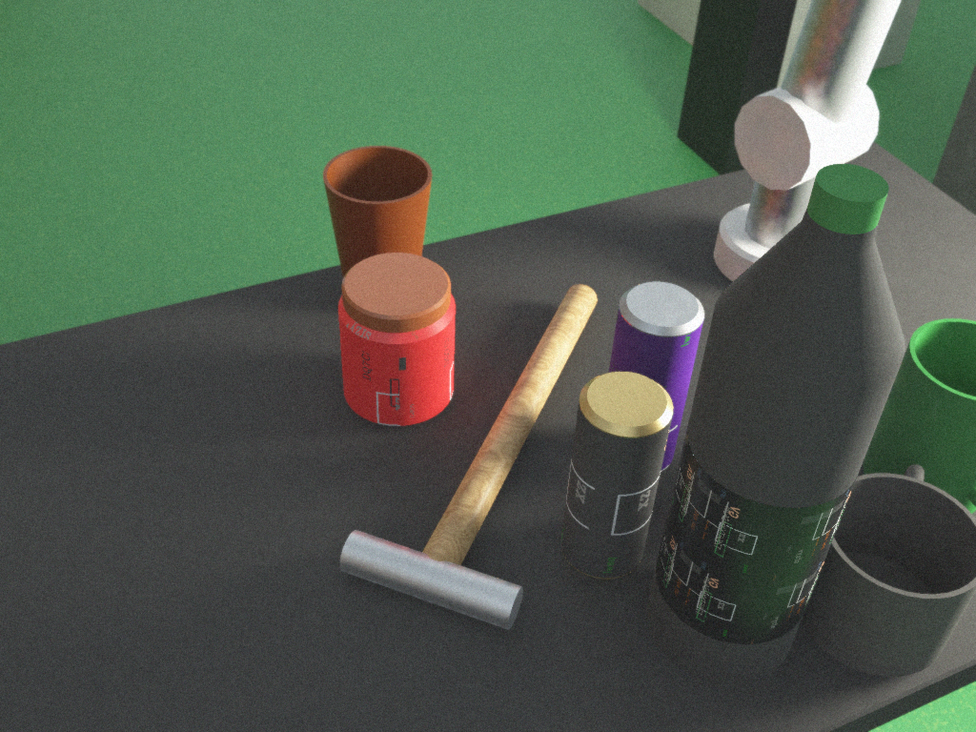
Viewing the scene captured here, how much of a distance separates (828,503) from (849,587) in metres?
0.102

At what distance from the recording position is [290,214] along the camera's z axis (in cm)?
216.8

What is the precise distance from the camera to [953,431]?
0.677 metres

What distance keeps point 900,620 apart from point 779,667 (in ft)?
0.254

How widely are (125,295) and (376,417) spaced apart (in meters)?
1.330

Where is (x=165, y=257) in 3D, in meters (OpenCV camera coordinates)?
(-0.606, -0.203, 2.046)

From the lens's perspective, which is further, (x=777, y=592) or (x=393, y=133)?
(x=393, y=133)

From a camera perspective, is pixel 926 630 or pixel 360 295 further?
pixel 360 295

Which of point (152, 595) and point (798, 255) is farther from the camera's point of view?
point (152, 595)

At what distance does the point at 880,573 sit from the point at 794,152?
12.57 inches

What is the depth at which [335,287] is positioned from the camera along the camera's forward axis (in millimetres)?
894

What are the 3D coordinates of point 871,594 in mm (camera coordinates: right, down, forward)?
(211, 126, 600)

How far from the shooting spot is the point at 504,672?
631mm

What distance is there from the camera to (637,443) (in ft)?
1.965

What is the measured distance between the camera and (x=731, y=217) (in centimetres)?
93.1

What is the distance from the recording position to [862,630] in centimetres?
62.0

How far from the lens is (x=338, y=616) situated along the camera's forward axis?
656mm
